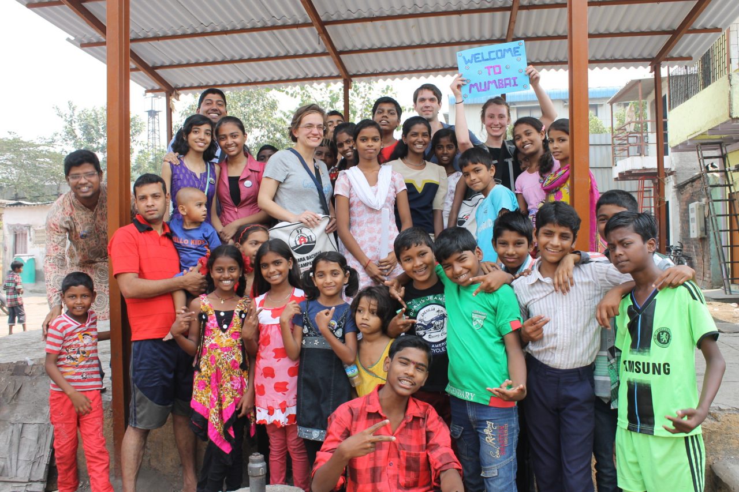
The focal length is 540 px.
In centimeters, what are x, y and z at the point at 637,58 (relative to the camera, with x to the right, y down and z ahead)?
(324, -227, 653)

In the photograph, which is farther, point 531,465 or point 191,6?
point 191,6

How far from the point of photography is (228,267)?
3283 mm

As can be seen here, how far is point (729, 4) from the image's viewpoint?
532 centimetres

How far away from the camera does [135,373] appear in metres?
3.30

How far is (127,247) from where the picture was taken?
11.0 feet

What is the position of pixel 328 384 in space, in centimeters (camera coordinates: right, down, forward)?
(-23, 79, 306)

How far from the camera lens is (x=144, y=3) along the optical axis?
17.5 ft

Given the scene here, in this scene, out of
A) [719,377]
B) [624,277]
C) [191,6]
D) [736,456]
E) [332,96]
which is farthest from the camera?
[332,96]

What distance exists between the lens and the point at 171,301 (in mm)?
3420

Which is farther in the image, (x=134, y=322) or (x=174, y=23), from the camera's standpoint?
(x=174, y=23)

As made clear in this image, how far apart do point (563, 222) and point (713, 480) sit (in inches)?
77.8

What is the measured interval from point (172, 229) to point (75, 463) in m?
1.68

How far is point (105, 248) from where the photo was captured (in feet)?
13.5

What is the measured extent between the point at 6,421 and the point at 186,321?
2.22 m

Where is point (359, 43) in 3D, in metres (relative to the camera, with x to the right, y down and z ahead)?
(-0.12, -2.33, 6.22)

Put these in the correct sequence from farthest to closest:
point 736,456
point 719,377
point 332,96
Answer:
1. point 332,96
2. point 736,456
3. point 719,377

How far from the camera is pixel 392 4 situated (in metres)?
5.52

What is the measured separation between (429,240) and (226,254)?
4.04ft

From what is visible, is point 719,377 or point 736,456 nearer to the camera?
point 719,377

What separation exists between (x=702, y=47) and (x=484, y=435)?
5.77m

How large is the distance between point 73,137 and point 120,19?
3799cm

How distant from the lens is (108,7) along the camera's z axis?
12.3 feet
